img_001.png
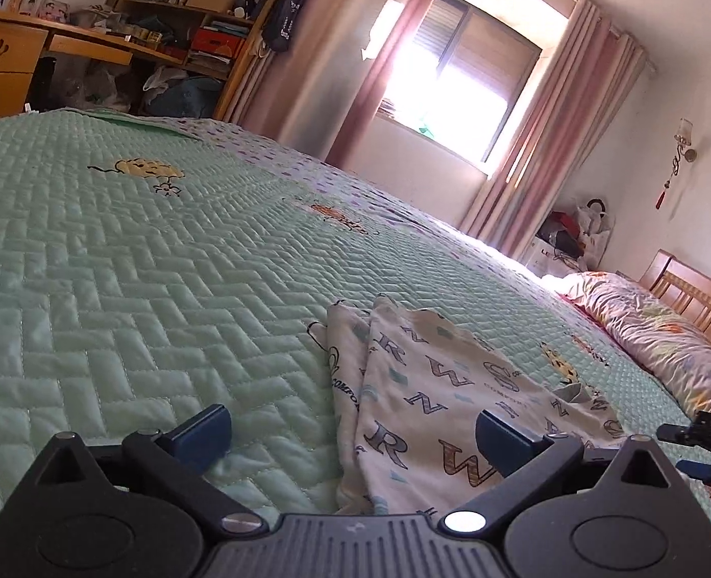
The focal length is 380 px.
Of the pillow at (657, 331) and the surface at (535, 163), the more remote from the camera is the surface at (535, 163).
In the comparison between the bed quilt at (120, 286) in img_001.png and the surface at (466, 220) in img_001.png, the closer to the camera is the bed quilt at (120, 286) in img_001.png.
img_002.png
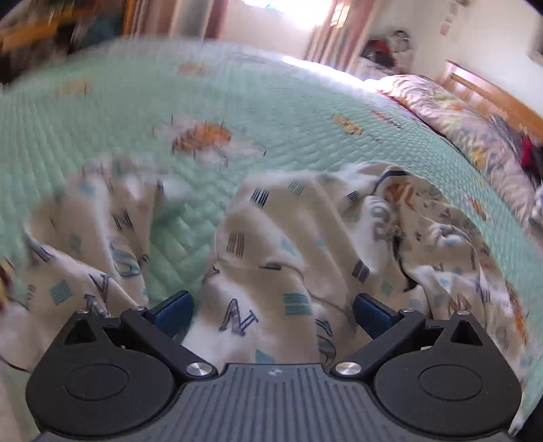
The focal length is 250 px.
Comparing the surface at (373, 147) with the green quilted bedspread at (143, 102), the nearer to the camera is the green quilted bedspread at (143, 102).
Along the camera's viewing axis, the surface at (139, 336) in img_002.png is 7 cm out.
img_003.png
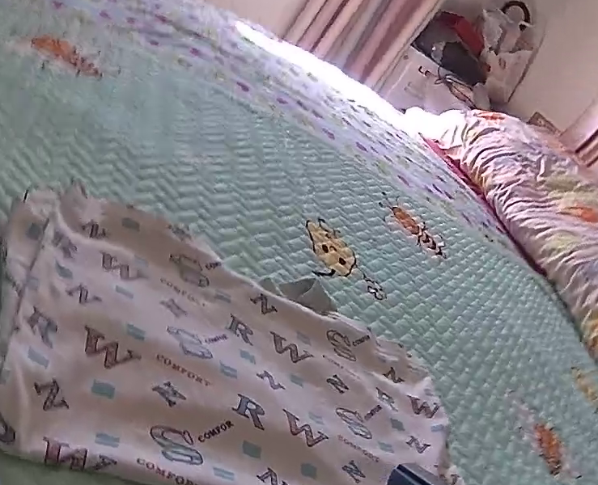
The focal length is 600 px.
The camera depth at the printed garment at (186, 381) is 37 cm.
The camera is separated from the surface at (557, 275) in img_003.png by 128 cm.
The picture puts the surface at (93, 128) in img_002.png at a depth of 26 cm.
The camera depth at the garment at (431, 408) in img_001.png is 19 cm.
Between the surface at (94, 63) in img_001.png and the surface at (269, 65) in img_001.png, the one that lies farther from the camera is the surface at (269, 65) in img_001.png.
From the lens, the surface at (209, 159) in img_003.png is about 71 cm away.
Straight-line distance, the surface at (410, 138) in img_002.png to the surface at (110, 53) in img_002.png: 125 cm.
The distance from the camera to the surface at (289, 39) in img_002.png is 184 cm.
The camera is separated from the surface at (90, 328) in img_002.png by 7 cm.
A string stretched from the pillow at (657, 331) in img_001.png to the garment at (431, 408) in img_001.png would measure 128 cm.
